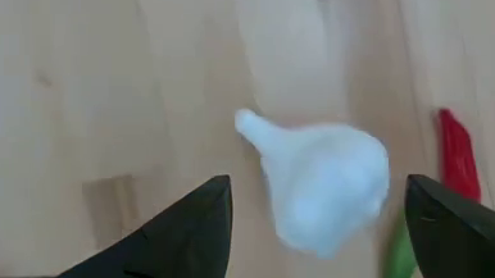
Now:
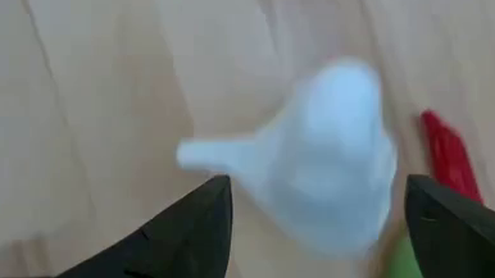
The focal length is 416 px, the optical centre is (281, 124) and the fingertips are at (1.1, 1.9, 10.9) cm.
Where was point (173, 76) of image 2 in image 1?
[243, 60]
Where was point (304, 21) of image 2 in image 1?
[352, 23]
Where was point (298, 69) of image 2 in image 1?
[343, 63]
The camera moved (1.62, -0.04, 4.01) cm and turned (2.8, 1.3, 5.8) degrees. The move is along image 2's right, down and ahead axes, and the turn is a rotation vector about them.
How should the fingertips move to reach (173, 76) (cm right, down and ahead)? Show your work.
Same point in image 1: (243, 60)
Lens distortion: small
Corrected for the turn = (243, 60) rotated by (-2.8, -1.3, -5.8) degrees = (229, 85)
Disparity in x = 229 - 173 = 56 px
Pixels from centre = 229 - 281 = -52 px
Depth = (focal length * move right - pixels from centre * move ahead) / disparity = (416 * 1.62 - (-52) * 4.01) / 56 = (673.92 - (-208.52)) / 56 = 882.44 / 56 = 15.8 cm
Right of the camera = (x - centre x) * depth / focal length = (173 - 281) * 15.8 / 416 = -4.1 cm
Down from the camera = (y - centre y) * depth / focal length = (76 - 124) * 15.8 / 416 = -1.8 cm
From the fingertips = (right, down, depth) - fingertips = (-4.1, -1.8, 15.8) - (1.1, 1.9, 10.9) = (-5.2, -3.7, 4.9) cm
Is that point where the fingertips would close? no
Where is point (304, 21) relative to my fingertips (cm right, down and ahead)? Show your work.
Same point in image 1: (352, 23)
Lens distortion: small
Corrected for the turn = (352, 23) rotated by (-2.8, -1.3, -5.8) degrees = (332, 38)
Disparity in x = 332 - 304 = 28 px
Pixels from centre = 332 - 281 = 51 px
Depth = (focal length * move right - pixels from centre * move ahead) / disparity = (416 * 1.62 - 51 * 4.01) / 28 = (673.92 - 204.51) / 28 = 469.41 / 28 = 16.8 cm
Right of the camera = (x - centre x) * depth / focal length = (304 - 281) * 16.8 / 416 = 0.9 cm
Down from the camera = (y - centre y) * depth / focal length = (21 - 124) * 16.8 / 416 = -4.2 cm
From the fingertips = (right, down, depth) - fingertips = (0.9, -4.2, 16.8) - (1.1, 1.9, 10.9) = (-0.2, -6.1, 5.9) cm
Is that point where the fingertips would close? no
